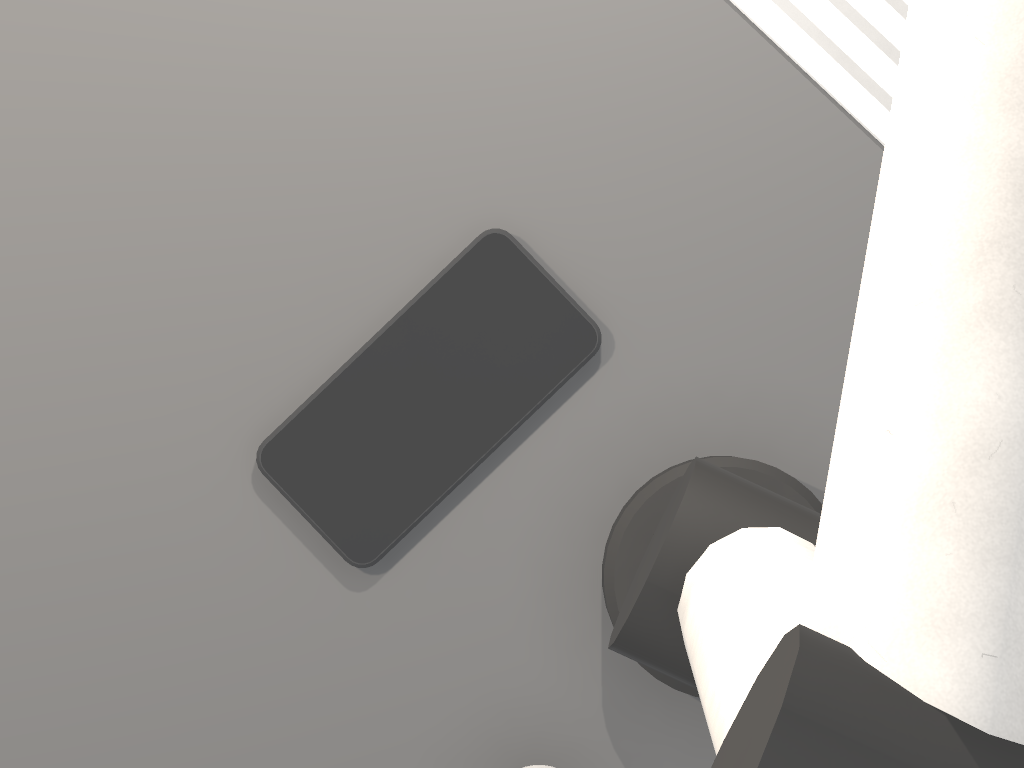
camera to the phone near (428, 398) distance pls
Tell me briefly.
I'd say 1.30 metres.
Depth difference? pixel (540, 302) vs. pixel (858, 326). Tell me briefly.
Pixel (540, 302) is 0.64 metres farther back.
how far away is the phone near (428, 398) from pixel (871, 315)
Tell me briefly.
Best guess: 0.66 metres.
How far does pixel (252, 167) lie from the point of view of this shot? Tell me briefly.
Approximately 1.31 metres.
what is distance of pixel (871, 315) to the camera
Tell me briefly.
Depth: 0.65 metres.
Looking at this photo, what's the depth of pixel (303, 534)? Tell me briefly.
Approximately 1.31 metres.
